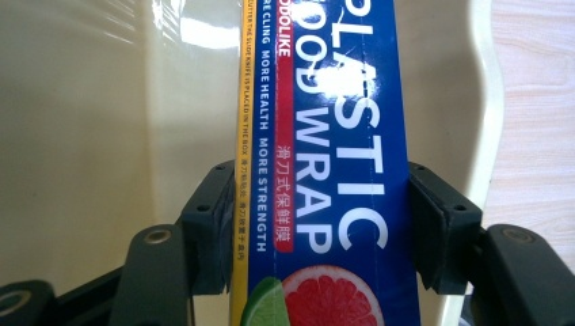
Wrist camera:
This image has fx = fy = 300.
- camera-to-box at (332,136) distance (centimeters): 8.7
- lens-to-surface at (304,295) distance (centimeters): 8.1
